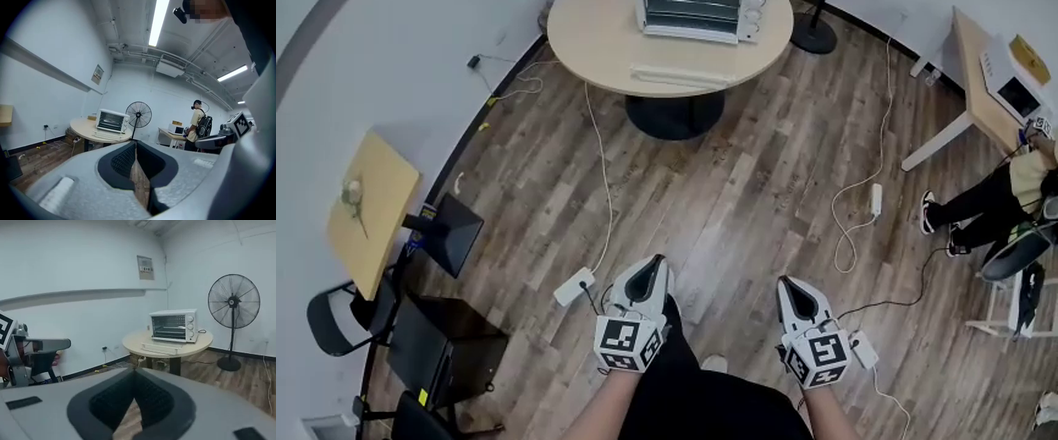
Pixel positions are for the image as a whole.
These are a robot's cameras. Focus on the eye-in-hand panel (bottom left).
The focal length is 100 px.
From the camera, how far is the spot at [227, 328]? A rough figure will do.
1.6 m

How far is the spot at [202, 261] from where the picture was taken? A rough figure will do.
1.7 m

How far off is the spot at [215, 277] from whoever took this picture? A rough figure will do.
1.6 m

Depth estimate for the spot at [41, 332], please. A rough figure will do.
1.3 m

Please report the distance between the lens and the spot at [76, 357]. A rough figure will do.
1.7 m

camera to the spot at [205, 251] distance pls
A rough figure will do.
1.6 m

What's the spatial distance between the spot at [41, 332] and the spot at [227, 328]? A rough figure will do.
3.2 m

Kindly provide the distance between the spot at [119, 230] and the spot at [202, 261]. A rough figure will do.
1.9 m

